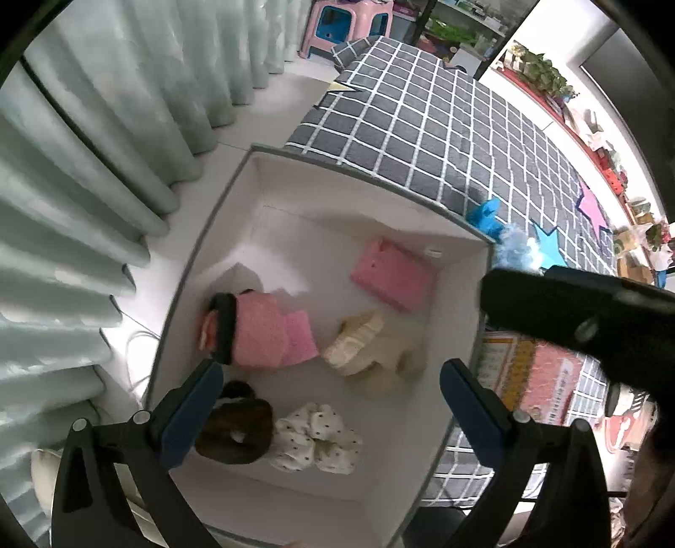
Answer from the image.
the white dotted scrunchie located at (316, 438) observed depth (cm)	19
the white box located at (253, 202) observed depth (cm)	22
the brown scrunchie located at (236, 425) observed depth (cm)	15
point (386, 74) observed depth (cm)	32
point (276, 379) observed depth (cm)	23
